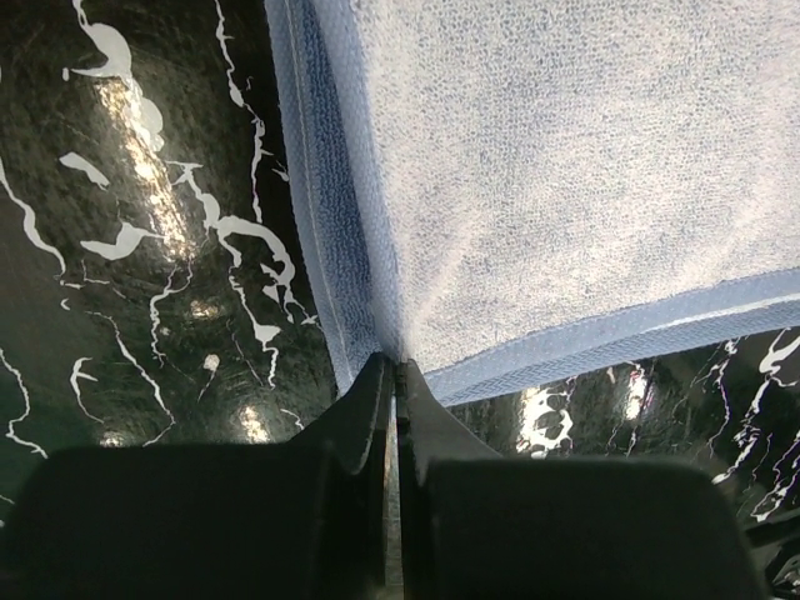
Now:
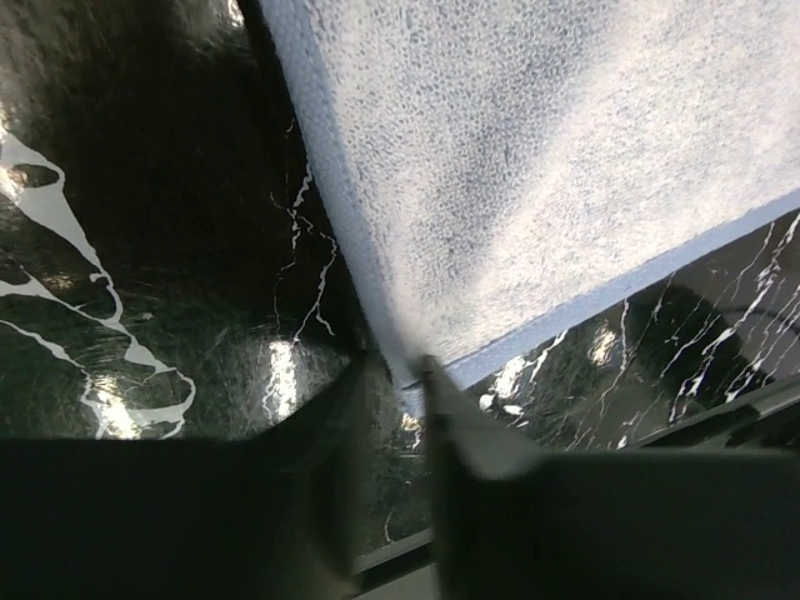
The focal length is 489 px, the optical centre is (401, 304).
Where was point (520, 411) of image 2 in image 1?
hidden
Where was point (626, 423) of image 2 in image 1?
hidden
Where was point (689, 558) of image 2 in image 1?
on the gripper
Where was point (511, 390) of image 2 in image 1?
hidden
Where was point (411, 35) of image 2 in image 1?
moved
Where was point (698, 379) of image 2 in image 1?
hidden
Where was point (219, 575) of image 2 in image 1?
on the gripper
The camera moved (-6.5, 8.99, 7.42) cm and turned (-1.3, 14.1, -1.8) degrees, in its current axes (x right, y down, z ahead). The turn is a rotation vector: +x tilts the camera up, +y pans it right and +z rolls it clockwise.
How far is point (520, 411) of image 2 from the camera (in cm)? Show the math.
Match in image 1: hidden, so can't triangulate
Depth by eye: about 21.9 cm
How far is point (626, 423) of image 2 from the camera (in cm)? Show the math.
Match in image 1: hidden, so can't triangulate
Depth by eye: about 28.1 cm
